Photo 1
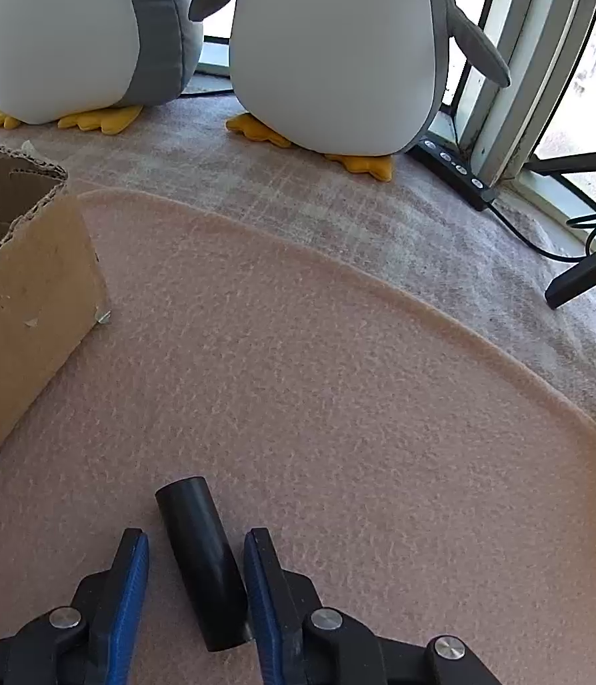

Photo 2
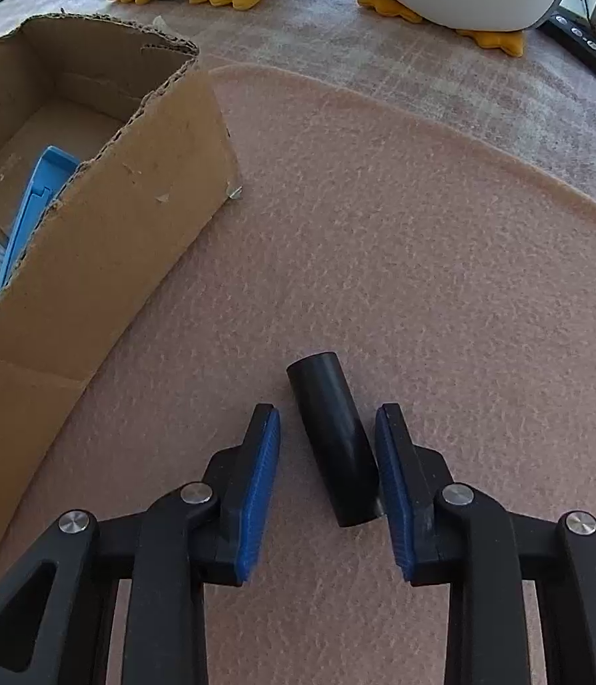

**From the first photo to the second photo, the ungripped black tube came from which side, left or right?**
Left

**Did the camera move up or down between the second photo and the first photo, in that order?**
Up

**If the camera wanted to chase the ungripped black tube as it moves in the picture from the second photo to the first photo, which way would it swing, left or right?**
Left

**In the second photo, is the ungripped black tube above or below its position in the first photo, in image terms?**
Above

